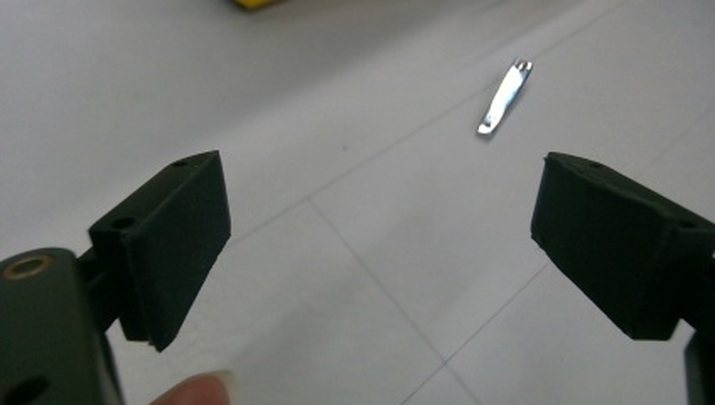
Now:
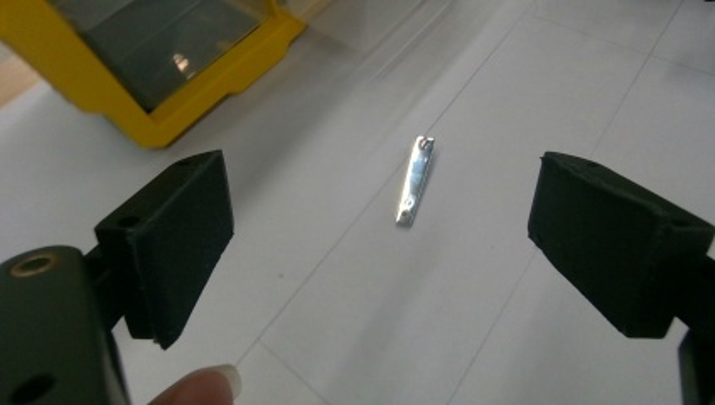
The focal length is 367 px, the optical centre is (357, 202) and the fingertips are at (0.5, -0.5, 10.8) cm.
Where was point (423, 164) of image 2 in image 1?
[517, 86]
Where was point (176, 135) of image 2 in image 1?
[268, 0]
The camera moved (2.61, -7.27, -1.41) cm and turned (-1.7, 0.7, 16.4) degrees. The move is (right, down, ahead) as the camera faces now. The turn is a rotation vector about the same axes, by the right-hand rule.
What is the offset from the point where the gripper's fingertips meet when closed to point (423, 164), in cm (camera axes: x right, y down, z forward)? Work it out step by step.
In image 1: (517, 86)
Lens distortion: small
Corrected for the turn = (517, 86) rotated by (1.7, -0.7, -16.4) degrees = (473, 34)
Shift in y = 34 - 164 = -130 px
Pixels from centre = 34 - 202 = -168 px
Depth = (focal length * move down - pixels from centre * move ahead) / shift = (367 * (-7.27) - (-168) * (-1.41)) / (-130) = (-2668.09 - 236.88) / (-130) = -2904.97 / (-130) = 22.3 cm
Right of the camera = (x - centre x) * depth / focal length = (423 - 357) * 22.3 / 367 = 4.0 cm
Down from the camera = (y - centre y) * depth / focal length = (164 - 202) * 22.3 / 367 = -2.3 cm
Offset = (right, down, depth) - fingertips = (4.0, -2.3, 22.3) - (0.5, -0.5, 10.8) = (3.5, -1.8, 11.5) cm
If I closed now, would that point be between the fingertips? no
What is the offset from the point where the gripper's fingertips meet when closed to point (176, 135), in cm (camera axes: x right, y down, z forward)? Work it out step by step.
In image 1: (268, 0)
Lens distortion: small
Corrected for the turn = (268, 0) rotated by (1.7, -0.7, -16.4) degrees = (206, 20)
Shift in y = 20 - 135 = -115 px
Pixels from centre = 20 - 202 = -182 px
Depth = (focal length * move down - pixels from centre * move ahead) / shift = (367 * (-7.27) - (-182) * (-1.41)) / (-115) = (-2668.09 - 256.62) / (-115) = -2924.71 / (-115) = 25.4 cm
Right of the camera = (x - centre x) * depth / focal length = (176 - 357) * 25.4 / 367 = -12.5 cm
Down from the camera = (y - centre y) * depth / focal length = (135 - 202) * 25.4 / 367 = -4.6 cm
Offset = (right, down, depth) - fingertips = (-12.5, -4.6, 25.4) - (0.5, -0.5, 10.8) = (-13.0, -4.1, 14.6) cm
If I closed now, would that point be between the fingertips? no
